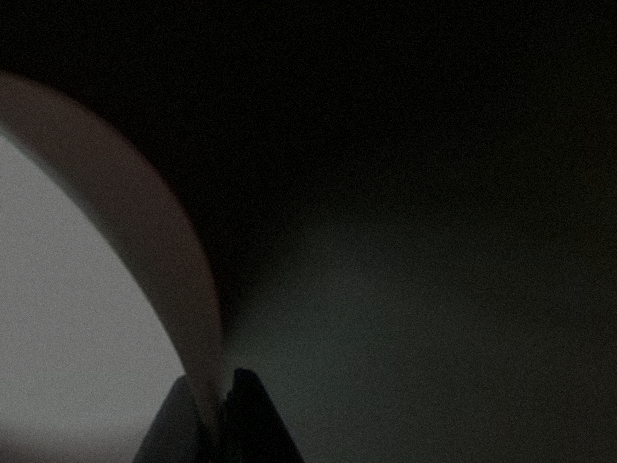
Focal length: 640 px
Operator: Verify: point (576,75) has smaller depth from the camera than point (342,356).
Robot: yes
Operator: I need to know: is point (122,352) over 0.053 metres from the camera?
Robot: yes
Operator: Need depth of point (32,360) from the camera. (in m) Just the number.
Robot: 0.131
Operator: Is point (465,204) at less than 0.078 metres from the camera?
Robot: no
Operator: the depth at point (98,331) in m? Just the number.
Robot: 0.127
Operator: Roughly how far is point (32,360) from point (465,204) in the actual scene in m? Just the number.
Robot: 0.095
